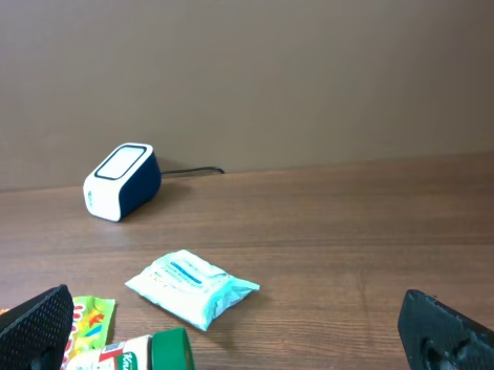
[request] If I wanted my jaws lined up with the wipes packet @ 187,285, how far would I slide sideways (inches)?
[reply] left 2.0 inches
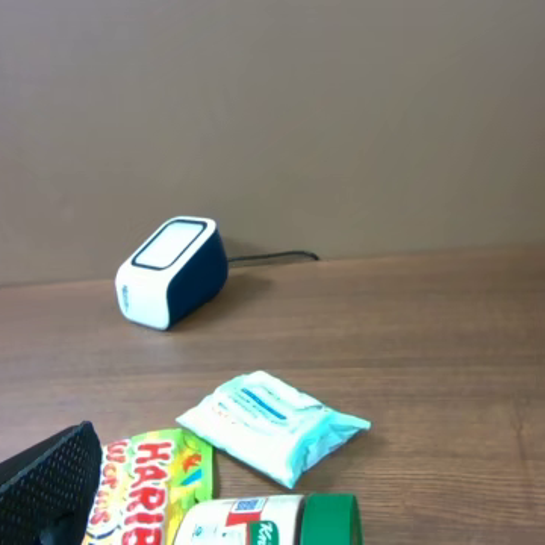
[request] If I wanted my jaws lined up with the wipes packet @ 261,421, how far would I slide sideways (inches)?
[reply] left 2.1 inches
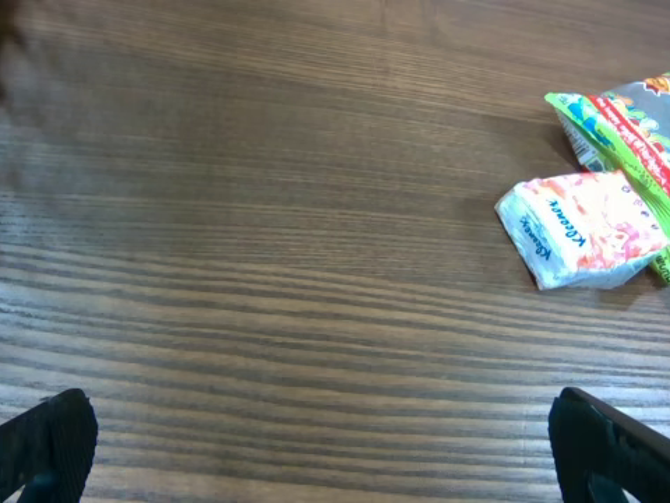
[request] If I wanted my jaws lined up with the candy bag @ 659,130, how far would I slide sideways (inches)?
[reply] right 7.4 inches
